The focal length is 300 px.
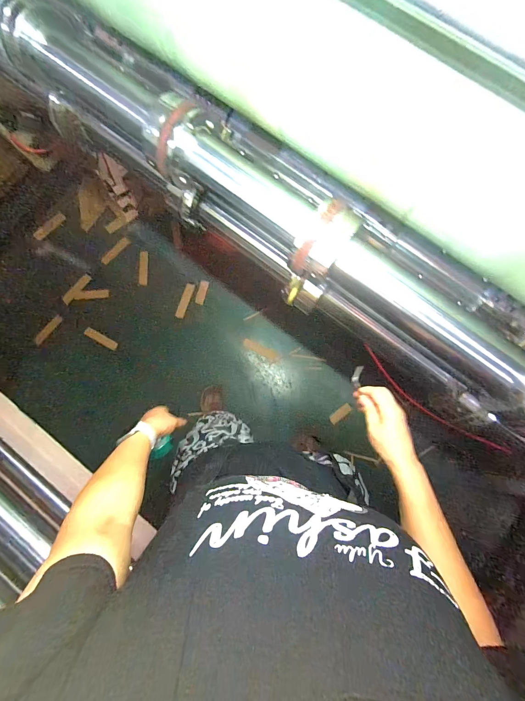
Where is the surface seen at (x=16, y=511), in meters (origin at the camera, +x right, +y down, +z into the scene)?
(-0.545, 0.355, 0.661)

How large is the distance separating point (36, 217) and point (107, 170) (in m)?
0.400

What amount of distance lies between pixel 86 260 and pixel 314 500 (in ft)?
5.476

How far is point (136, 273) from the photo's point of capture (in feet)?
4.898

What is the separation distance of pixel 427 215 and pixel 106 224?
4.843ft

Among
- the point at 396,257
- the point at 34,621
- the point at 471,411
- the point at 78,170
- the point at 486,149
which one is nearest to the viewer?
the point at 34,621

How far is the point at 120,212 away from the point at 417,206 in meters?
1.413

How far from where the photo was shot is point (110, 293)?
4.861 ft

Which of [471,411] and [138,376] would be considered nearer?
[471,411]

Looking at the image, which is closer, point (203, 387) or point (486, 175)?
point (486, 175)

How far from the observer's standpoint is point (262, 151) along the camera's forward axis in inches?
26.77

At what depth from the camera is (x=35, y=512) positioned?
0.686 meters

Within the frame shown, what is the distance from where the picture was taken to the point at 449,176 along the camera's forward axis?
53.8 cm

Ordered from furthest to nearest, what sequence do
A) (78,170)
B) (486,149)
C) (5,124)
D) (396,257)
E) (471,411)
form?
(78,170) → (5,124) → (396,257) → (471,411) → (486,149)

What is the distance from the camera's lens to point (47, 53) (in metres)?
0.554

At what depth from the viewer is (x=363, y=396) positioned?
1.563 feet

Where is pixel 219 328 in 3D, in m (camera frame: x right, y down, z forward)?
(-0.210, -0.106, 1.447)

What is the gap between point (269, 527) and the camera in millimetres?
238

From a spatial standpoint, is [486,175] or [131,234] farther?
[131,234]

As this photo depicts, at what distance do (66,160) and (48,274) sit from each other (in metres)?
0.522

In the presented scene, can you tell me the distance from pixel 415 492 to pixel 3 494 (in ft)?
2.703

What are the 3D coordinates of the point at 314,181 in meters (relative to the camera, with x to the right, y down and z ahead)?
(0.115, -0.374, 0.661)

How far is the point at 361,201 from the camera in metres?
0.636
